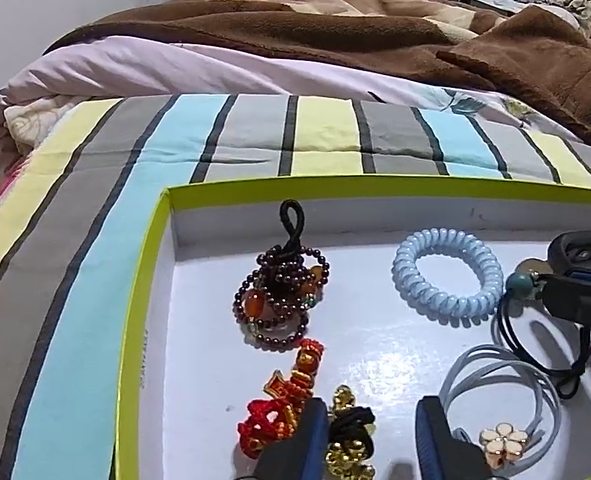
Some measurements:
Prompt: What depth does the camera see the surface at (106, 168) at? Round it. Tell me briefly.
Response: The surface at (106, 168) sits about 25 centimeters away.

Prompt: Between the surface at (180, 203) and the surface at (119, 470), which is further from where the shot was taken? Tell me briefly.
Response: The more distant is the surface at (180, 203).

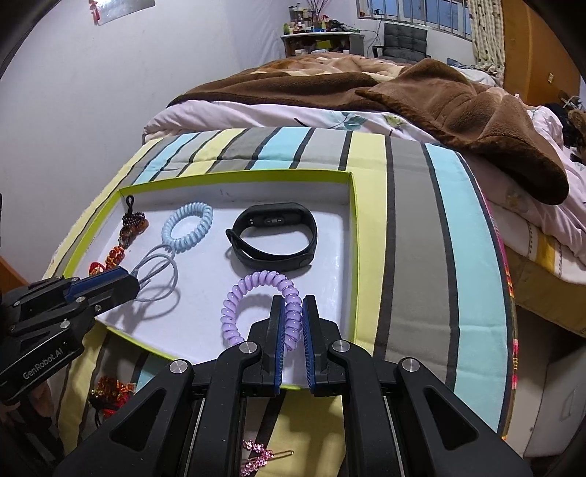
Prompt: What depth does the camera see the surface at (114, 339) at? Round it. Tell me briefly.
Response: The surface at (114, 339) sits about 14 centimeters away.

Prompt: Between the surface at (286, 239) and the surface at (401, 294), which is further from where the shot was taken? Tell me briefly.
Response: The more distant is the surface at (286, 239).

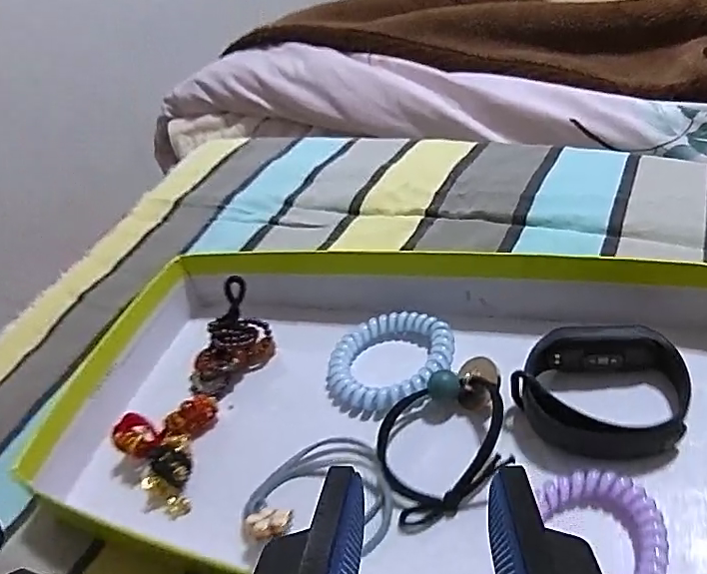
Prompt: What depth does the camera see the surface at (55, 413) at? Round it. Tell me briefly.
Response: The surface at (55, 413) sits about 25 centimeters away.

Prompt: Between the surface at (620, 192) and the surface at (369, 337), which is further from where the shot was taken? Tell me briefly.
Response: The more distant is the surface at (620, 192).

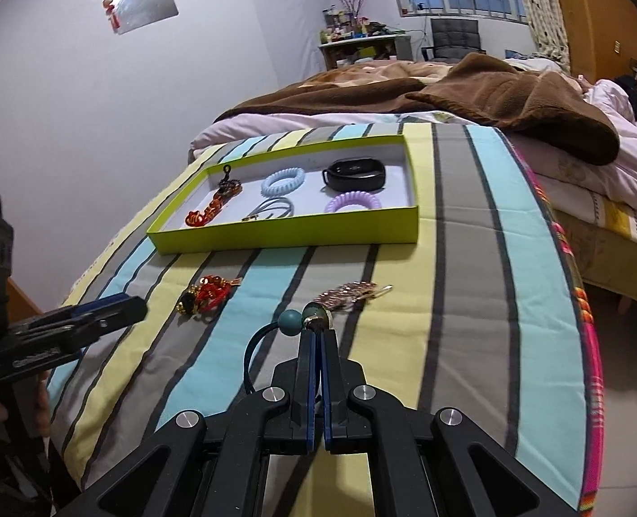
Prompt: What depth does the camera see the surface at (153, 178) at? Round it. Tell me briefly.
Response: The surface at (153, 178) sits about 123 centimeters away.

Prompt: Between the surface at (311, 31) and the surface at (305, 339), which is further from where the shot was taken? Tell me briefly.
Response: The more distant is the surface at (311, 31).

